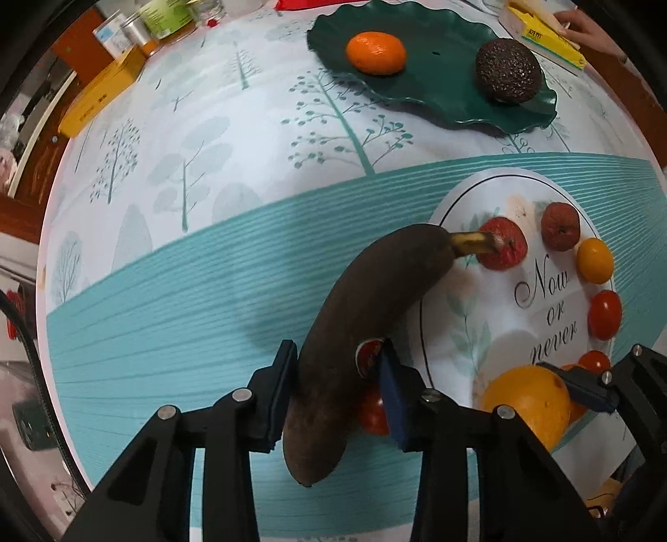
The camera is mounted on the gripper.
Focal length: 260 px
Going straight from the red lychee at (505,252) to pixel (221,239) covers 16.5 cm.
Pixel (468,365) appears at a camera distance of 12.4 cm.
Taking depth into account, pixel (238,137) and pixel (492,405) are 22.9 cm apart.
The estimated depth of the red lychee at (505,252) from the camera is 11.2 cm.
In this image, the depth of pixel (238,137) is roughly 16.0 cm.
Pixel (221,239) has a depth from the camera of 14.8 cm.
